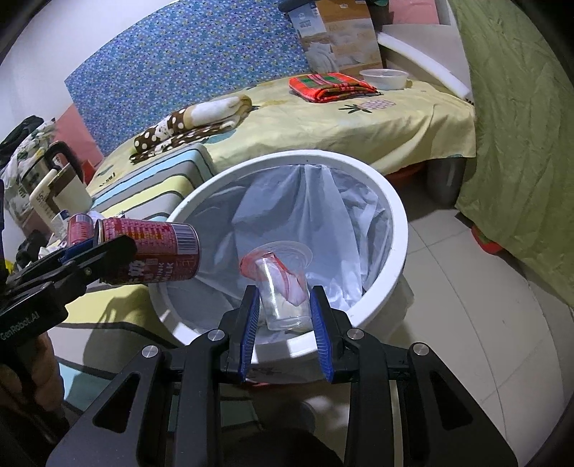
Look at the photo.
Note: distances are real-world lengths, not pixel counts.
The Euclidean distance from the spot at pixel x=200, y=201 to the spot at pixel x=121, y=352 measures 19.3 centimetres.
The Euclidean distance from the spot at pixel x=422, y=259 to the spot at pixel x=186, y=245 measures 74.7 centimetres.
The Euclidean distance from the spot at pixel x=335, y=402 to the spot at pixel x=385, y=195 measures 53.1 centimetres.
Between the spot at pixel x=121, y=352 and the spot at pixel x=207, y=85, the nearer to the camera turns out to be the spot at pixel x=121, y=352.
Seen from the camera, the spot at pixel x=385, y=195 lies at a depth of 17.3 centimetres.
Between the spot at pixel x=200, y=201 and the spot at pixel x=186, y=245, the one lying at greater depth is the spot at pixel x=200, y=201.
